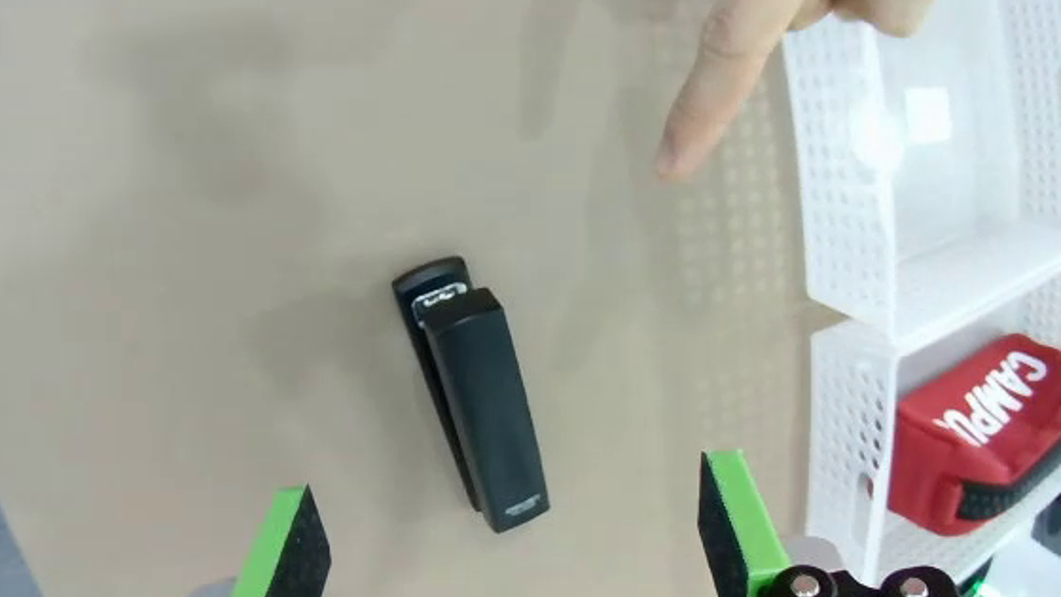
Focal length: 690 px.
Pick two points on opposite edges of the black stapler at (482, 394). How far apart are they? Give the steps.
Physical size: about 11.8 cm
Edges: (434, 263), (528, 519)
Size in pixels = sqrt((528 - 434)^2 + (519 - 263)^2) = 273 px
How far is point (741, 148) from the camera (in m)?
0.33
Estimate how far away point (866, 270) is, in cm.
30.0
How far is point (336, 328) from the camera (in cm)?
28.8
